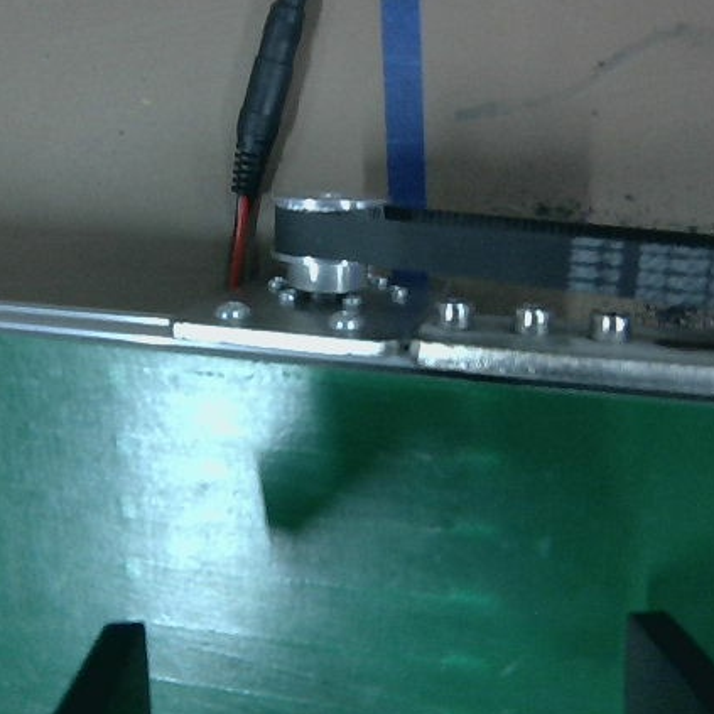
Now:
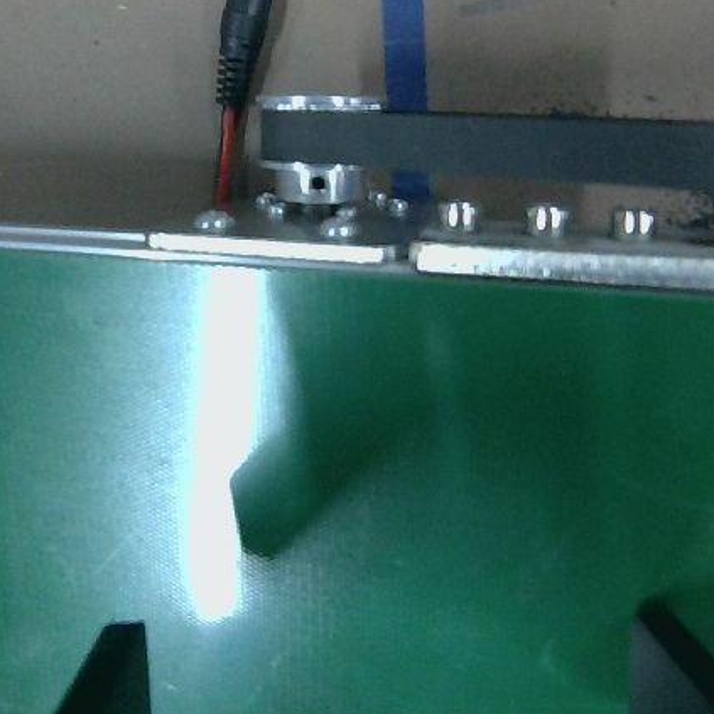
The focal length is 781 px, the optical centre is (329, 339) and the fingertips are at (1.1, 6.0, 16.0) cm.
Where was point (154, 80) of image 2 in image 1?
[174, 167]
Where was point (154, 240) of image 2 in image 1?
[179, 329]
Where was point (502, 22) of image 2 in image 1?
[494, 127]
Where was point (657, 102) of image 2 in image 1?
[635, 200]
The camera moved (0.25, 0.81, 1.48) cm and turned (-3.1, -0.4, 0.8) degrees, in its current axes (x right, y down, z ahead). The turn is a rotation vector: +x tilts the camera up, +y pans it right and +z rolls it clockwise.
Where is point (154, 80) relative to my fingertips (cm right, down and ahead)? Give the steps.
Match in image 1: (174, 167)
Lens distortion: small
Without the rotation = (174, 167) rotated by (3.1, 0.4, -0.8) degrees = (175, 125)
Disparity in y = 125 - 80 = 45 px
Pixels from centre = 125 - 339 = -214 px
Depth = (focal length × move down - pixels from centre × move ahead) / disparity = (781 × 0.81 - (-214) × 1.48) / 45 = (632.61 - (-316.72)) / 45 = 949.33 / 45 = 21.1 cm
Right of the camera = (x - centre x) × depth / focal length = (154 - 329) × 21.1 / 781 = -4.7 cm
Down from the camera = (y - centre y) × depth / focal length = (80 - 339) × 21.1 / 781 = -7.0 cm
From the fingertips = (right, down, depth) - fingertips = (-4.7, -7.0, 21.1) - (1.1, 6.0, 16.0) = (-5.8, -13.0, 5.1) cm
Between the fingers? no
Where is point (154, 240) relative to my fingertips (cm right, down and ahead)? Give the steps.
Match in image 1: (179, 329)
Lens distortion: small
Without the rotation = (179, 329) rotated by (3.1, 0.4, -0.8) degrees = (184, 289)
Disparity in y = 289 - 240 = 49 px
Pixels from centre = 289 - 339 = -50 px
Depth = (focal length × move down - pixels from centre × move ahead) / disparity = (781 × 0.81 - (-50) × 1.48) / 49 = (632.61 - (-74)) / 49 = 706.61 / 49 = 14.4 cm
Right of the camera = (x - centre x) × depth / focal length = (154 - 329) × 14.4 / 781 = -3.2 cm
Down from the camera = (y - centre y) × depth / focal length = (240 - 339) × 14.4 / 781 = -1.8 cm
From the fingertips = (right, down, depth) - fingertips = (-3.2, -1.8, 14.4) - (1.1, 6.0, 16.0) = (-4.3, -7.8, -1.6) cm
Between the fingers? no
